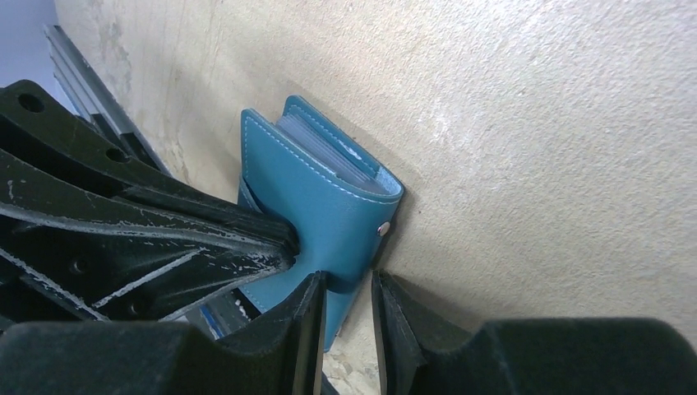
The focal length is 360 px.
What depth does the camera see pixel (75, 275) at?
13.7 cm
What is the distance between the camera and pixel (115, 104)?
38.8 cm
Let me know the depth of pixel (576, 61).
8.7 cm
What's the distance from my viewpoint to pixel (77, 152)?
13.3 cm
